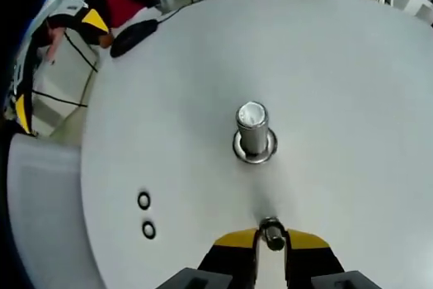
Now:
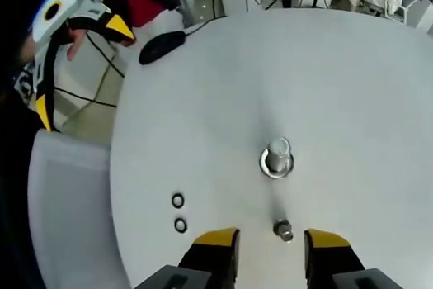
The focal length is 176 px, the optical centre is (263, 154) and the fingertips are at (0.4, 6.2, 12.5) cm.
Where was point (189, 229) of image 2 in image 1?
[158, 235]
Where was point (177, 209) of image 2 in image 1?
[144, 210]
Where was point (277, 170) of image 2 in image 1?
[257, 153]
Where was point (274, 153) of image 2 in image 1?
[247, 126]
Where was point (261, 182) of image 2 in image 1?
[239, 171]
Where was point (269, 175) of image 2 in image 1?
[247, 161]
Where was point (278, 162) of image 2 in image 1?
[256, 141]
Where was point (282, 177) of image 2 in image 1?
[264, 161]
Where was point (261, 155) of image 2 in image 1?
[235, 137]
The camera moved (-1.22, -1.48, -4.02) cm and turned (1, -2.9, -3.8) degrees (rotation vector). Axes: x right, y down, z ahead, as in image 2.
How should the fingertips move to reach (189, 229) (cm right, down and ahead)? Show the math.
Same point in image 1: (158, 235)
Lens distortion: too large to triangulate
Estimated depth ≈ 17.9 cm
Right of the camera ≈ -8.7 cm
Down from the camera ≈ 8.8 cm
Offset = (right, down, depth) - fingertips = (-8.7, 8.8, 17.9) - (0.4, 6.2, 12.5) = (-9.1, 2.6, 5.4) cm
Is that point where the fingertips would close? no
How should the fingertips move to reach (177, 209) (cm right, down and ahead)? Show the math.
Same point in image 1: (144, 210)
Lens distortion: too large to triangulate
Estimated depth ≈ 18.6 cm
Right of the camera ≈ -10.3 cm
Down from the camera ≈ 6.6 cm
Offset = (right, down, depth) - fingertips = (-10.3, 6.6, 18.6) - (0.4, 6.2, 12.5) = (-10.7, 0.4, 6.1) cm
Is that point where the fingertips would close? no
